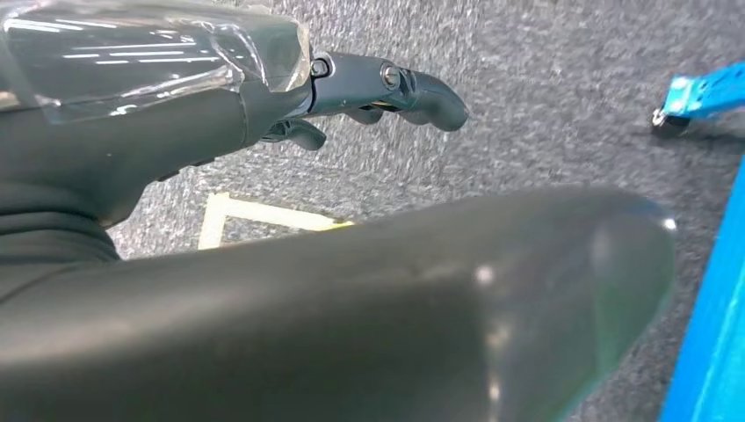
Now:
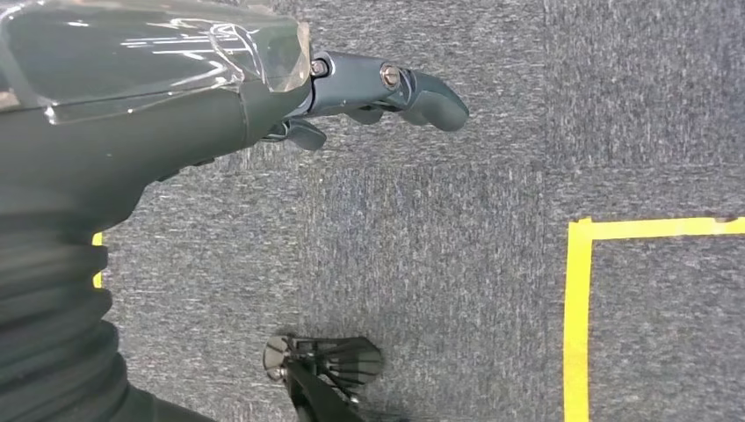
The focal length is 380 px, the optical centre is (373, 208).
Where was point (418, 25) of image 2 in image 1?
out of view
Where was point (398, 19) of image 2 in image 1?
out of view
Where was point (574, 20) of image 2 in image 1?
out of view
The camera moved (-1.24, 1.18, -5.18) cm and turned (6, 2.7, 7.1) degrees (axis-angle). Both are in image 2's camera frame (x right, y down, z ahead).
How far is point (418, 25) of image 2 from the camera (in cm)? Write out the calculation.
In image 1: out of view, so can't triangulate
Depth by eye ≈ 57.6 cm
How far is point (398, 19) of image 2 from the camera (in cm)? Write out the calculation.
In image 1: out of view, so can't triangulate
Depth by eye ≈ 57.6 cm
